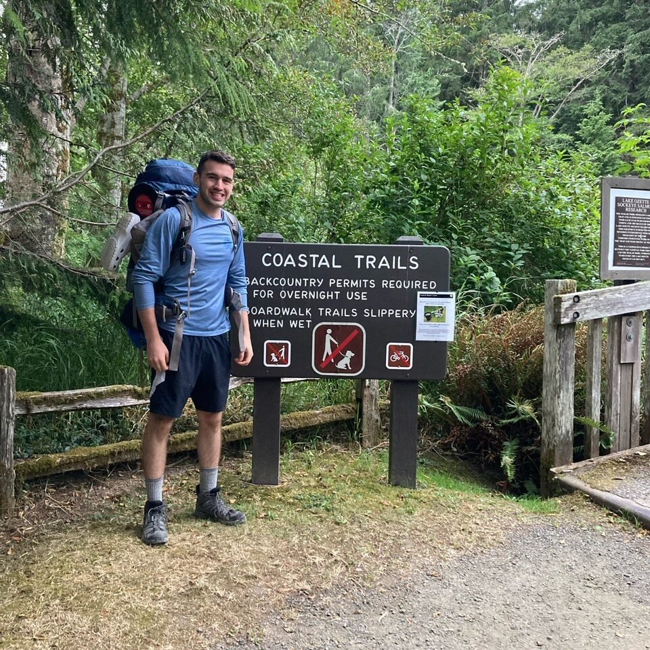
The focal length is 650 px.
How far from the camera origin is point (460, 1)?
4225 centimetres

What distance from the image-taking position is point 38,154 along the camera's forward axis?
421 cm

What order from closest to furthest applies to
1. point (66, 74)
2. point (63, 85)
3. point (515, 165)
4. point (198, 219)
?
point (198, 219)
point (66, 74)
point (63, 85)
point (515, 165)

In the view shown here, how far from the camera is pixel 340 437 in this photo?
5488 mm

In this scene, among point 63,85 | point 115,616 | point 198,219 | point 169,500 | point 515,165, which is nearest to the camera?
point 115,616

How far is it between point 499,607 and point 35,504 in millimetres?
2896

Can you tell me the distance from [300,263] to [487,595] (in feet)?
7.62

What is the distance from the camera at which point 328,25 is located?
11.7 m

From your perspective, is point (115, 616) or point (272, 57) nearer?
point (115, 616)

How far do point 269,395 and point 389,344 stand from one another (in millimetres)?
885

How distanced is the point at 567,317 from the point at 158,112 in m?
6.93

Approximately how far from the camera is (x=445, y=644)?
273 cm

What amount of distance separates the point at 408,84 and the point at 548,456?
36848 millimetres

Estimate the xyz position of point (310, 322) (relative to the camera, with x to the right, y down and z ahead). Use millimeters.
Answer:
(-98, -16, 4379)

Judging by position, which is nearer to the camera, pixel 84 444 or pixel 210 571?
pixel 210 571

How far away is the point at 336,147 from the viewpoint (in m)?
7.84

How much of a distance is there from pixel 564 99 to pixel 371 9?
75.6ft

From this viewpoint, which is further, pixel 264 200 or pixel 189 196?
pixel 264 200

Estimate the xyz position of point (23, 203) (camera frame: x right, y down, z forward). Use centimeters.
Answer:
(-197, -79, 424)

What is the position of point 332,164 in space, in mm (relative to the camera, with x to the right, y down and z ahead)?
(95, -1952, 7875)

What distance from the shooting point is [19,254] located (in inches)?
177

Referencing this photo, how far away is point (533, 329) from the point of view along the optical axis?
5.77 meters

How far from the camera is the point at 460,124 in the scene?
7504 millimetres
